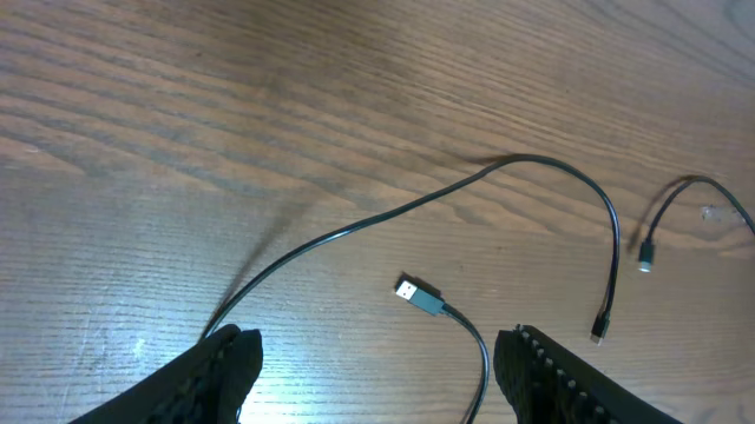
How far laterally do the gripper fingers have to travel to be aligned with the small plug at <645, 247>? Roughly is fine. Answer: right 27 centimetres
What distance separates the small plug at <645, 247> from the camera? Roughly is fine. Answer: approx. 38 centimetres
